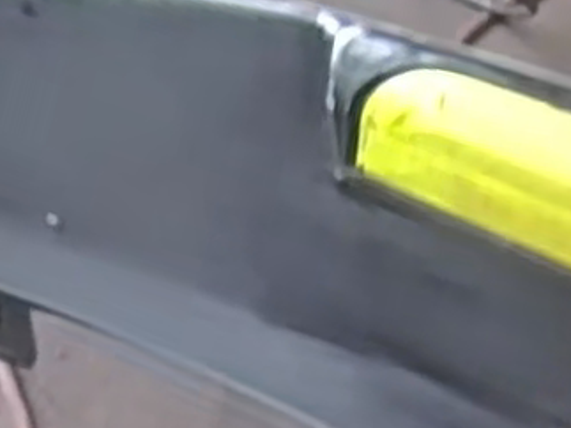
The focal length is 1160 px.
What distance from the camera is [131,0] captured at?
0.397m

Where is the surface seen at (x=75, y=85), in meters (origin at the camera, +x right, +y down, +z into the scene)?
(-0.079, -0.048, 0.437)

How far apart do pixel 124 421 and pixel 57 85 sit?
0.548 metres

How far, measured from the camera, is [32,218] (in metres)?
0.482

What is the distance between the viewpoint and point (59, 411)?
93.9 cm

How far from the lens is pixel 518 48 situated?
117.2 cm

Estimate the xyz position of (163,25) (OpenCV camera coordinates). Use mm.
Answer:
(-41, -64, 394)

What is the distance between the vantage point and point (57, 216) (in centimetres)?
47.5

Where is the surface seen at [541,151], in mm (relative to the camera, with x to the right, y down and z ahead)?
(71, -17, 316)

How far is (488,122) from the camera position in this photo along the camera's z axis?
322mm

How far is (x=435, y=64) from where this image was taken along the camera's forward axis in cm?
33.3

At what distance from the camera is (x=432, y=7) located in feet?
4.013

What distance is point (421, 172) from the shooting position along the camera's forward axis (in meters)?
0.342
